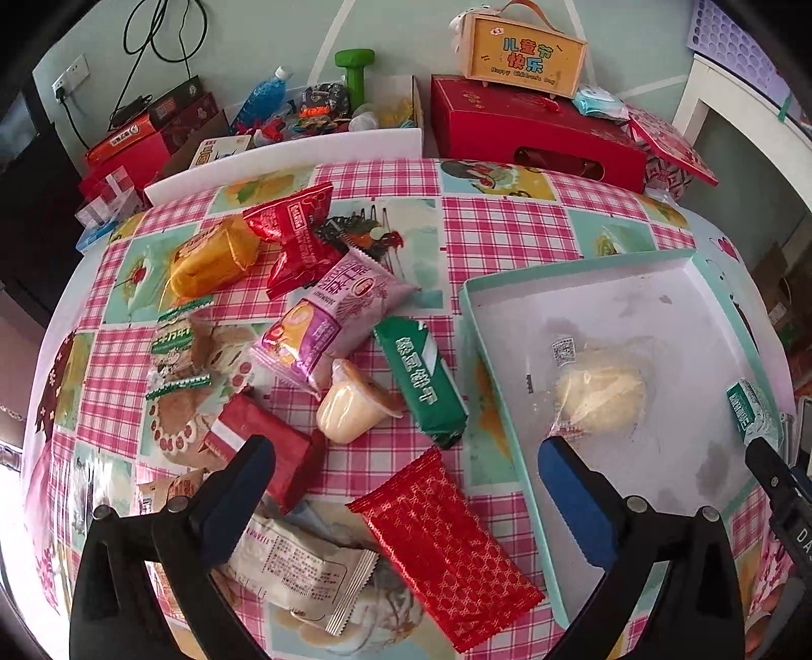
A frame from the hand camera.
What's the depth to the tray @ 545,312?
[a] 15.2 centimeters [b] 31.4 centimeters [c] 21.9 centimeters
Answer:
[c] 21.9 centimeters
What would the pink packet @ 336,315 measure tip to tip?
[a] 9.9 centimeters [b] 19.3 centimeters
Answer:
[a] 9.9 centimeters
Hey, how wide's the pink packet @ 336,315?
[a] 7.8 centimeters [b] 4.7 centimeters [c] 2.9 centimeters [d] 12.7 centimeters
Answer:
[b] 4.7 centimeters
